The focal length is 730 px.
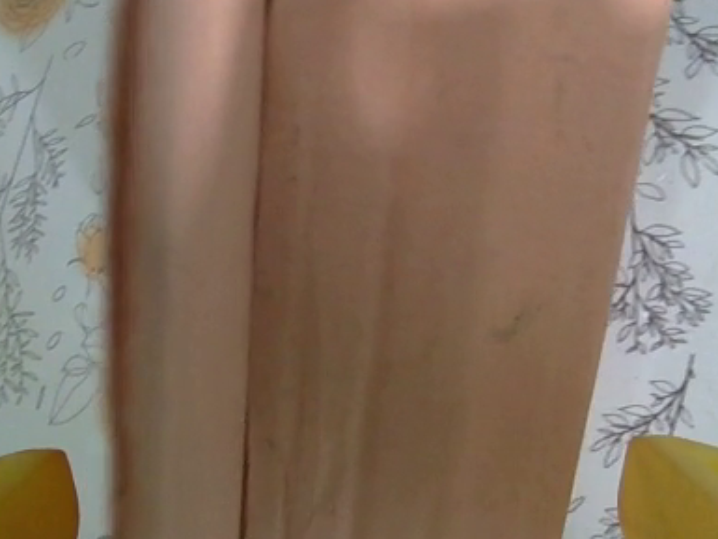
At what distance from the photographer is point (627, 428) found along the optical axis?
0.544 ft

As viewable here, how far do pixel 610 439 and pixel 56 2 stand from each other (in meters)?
0.243

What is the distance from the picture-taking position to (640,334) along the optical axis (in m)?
0.167

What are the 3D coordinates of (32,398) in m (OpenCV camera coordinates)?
(-0.109, 0.043, 0.241)

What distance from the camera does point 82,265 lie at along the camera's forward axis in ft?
0.790

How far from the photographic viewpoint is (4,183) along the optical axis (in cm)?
26.3

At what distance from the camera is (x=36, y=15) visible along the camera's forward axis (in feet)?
0.886

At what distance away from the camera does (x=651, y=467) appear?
0.088m

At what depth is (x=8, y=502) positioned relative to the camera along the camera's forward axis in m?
0.079

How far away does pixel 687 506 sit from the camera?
0.262 feet

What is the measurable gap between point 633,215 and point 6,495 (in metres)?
0.143

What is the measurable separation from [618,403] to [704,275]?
3.4 cm

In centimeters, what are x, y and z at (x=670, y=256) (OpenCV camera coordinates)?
(7.0, -0.3, 16.7)

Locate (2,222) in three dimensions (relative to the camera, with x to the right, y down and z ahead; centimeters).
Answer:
(-13.1, -1.7, 26.0)

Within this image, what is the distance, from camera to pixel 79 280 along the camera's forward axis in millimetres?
240

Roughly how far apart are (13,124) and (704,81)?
0.764ft
